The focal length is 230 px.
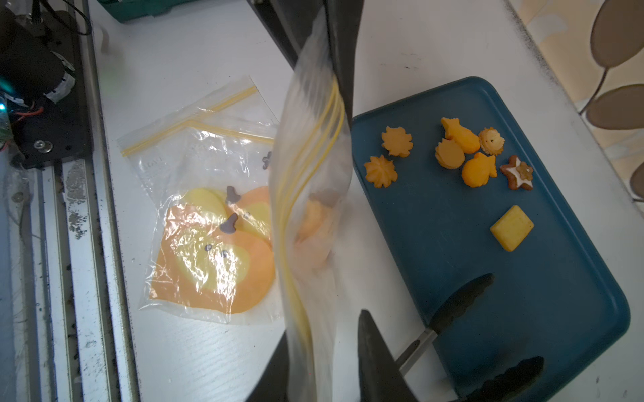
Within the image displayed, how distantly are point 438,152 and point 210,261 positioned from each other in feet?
1.031

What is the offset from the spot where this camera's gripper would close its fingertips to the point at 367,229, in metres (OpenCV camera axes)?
(0.052, -0.013, 0.193)

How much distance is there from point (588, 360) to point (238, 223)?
453mm

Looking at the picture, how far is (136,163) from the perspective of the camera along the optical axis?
0.272 meters

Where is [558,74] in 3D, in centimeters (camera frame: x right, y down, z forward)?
(41.9, -20.7, 40.6)

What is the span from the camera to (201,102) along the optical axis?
0.303 metres

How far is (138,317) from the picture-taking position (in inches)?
9.15

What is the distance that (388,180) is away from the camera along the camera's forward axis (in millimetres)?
300

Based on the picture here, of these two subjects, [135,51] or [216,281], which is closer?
[216,281]

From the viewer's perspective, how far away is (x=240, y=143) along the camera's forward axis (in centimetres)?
29.5

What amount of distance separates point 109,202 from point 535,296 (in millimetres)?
535

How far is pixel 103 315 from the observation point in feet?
0.752

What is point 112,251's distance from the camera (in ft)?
0.803

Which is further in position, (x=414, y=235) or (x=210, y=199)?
(x=414, y=235)

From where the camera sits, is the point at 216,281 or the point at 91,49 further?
the point at 91,49

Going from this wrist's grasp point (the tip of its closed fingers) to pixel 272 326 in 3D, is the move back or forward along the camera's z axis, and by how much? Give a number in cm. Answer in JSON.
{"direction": "forward", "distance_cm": 15.1}

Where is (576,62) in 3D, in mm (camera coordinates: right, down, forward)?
(425, -215, 383)

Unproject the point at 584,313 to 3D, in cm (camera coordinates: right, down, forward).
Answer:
(34.0, 14.4, 29.7)

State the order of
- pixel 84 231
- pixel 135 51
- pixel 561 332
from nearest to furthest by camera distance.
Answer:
pixel 84 231
pixel 561 332
pixel 135 51

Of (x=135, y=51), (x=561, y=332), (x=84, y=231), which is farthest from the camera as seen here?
(x=135, y=51)

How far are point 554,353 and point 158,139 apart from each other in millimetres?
553

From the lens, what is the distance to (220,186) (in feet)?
0.909

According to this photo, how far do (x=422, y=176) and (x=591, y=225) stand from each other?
0.911 ft

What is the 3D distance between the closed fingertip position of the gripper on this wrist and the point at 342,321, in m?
0.183

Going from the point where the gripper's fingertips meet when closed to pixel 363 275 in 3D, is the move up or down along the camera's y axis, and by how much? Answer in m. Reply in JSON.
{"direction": "down", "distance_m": 0.038}

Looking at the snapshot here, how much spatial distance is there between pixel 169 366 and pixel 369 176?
0.292m

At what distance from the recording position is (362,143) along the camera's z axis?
314 millimetres
